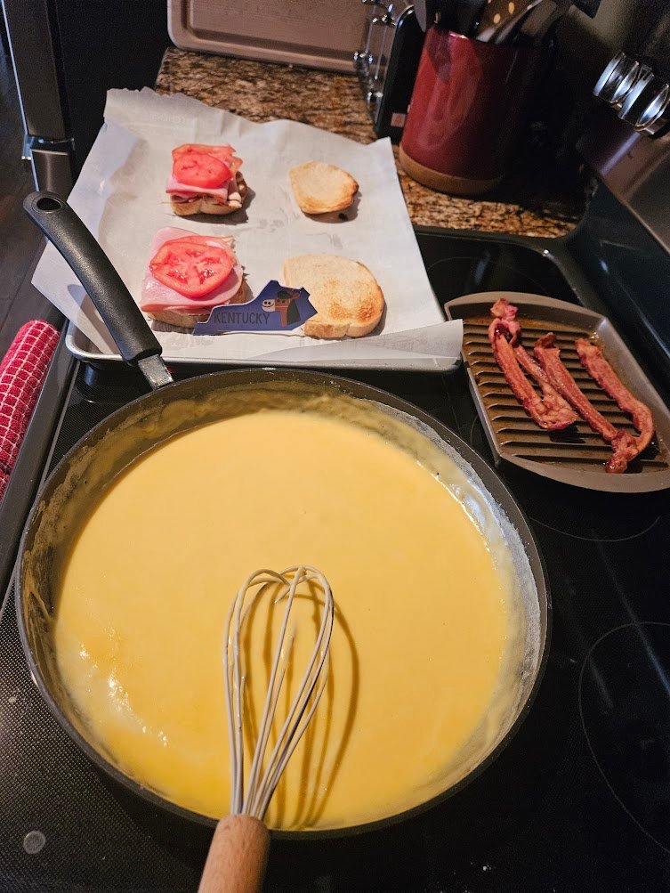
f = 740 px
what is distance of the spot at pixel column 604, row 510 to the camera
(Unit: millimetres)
530
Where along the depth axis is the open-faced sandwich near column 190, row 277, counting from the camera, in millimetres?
604
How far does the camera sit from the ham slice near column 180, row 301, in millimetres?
592
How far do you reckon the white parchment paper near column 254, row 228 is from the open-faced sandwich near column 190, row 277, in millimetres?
140
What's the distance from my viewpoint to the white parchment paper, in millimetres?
716
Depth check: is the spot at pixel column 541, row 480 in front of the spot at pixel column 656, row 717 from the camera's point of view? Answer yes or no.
No.
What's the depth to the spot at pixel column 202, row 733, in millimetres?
381
